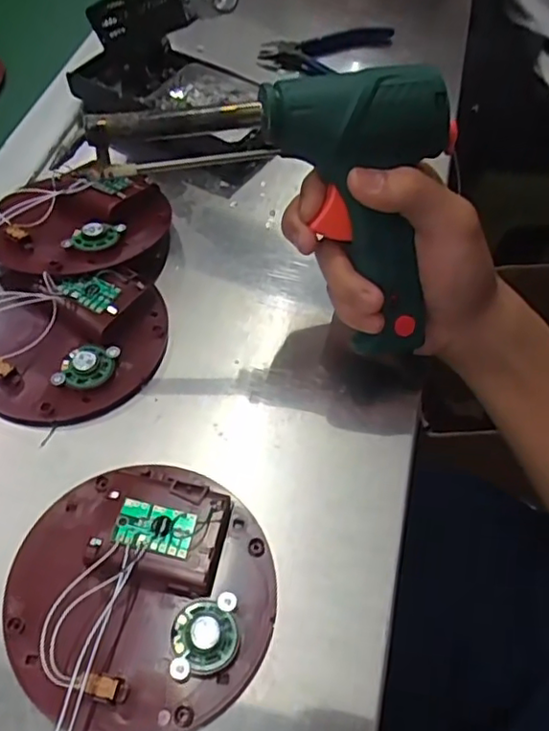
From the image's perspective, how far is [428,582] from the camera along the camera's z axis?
501 mm

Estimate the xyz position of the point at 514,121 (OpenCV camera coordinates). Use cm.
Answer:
(30.2, -30.9, 80.4)

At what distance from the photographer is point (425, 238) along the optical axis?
31.6cm

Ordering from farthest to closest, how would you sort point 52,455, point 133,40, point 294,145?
point 133,40 → point 52,455 → point 294,145

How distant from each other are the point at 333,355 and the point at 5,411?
0.663ft

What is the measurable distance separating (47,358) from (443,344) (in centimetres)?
22.9

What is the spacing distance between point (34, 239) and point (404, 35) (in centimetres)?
55.1

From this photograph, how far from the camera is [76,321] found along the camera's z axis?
368mm

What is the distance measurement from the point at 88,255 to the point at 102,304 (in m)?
0.037

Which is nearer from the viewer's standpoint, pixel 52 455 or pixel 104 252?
pixel 52 455

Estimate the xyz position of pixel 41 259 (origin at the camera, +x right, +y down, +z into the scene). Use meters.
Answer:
(-0.143, -0.065, 0.379)

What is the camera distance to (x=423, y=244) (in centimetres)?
32.0

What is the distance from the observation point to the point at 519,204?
3.157ft

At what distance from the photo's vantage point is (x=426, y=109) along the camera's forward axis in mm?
297

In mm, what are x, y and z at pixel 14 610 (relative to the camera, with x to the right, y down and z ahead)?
(-117, 111, 278)

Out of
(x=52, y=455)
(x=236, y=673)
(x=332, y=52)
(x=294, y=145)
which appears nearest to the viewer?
(x=236, y=673)

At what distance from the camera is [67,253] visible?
37.8 centimetres

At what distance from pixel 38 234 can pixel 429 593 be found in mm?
394

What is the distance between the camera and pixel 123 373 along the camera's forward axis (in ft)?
1.159

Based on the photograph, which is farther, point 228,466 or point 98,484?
point 228,466

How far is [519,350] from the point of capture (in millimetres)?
361

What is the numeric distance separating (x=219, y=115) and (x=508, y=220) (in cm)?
80.4

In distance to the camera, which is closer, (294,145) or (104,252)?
(294,145)
